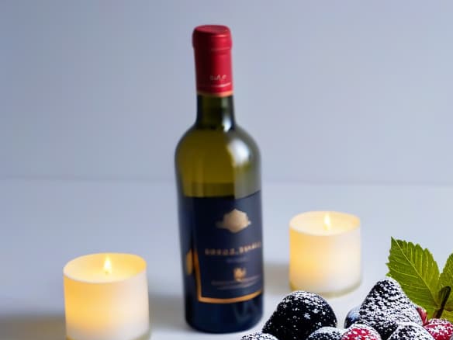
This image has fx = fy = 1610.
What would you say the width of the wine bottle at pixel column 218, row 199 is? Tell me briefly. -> The wine bottle at pixel column 218, row 199 has a width of 0.07 m.
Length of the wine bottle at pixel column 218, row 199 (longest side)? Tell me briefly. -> The length of the wine bottle at pixel column 218, row 199 is about 0.27 m.
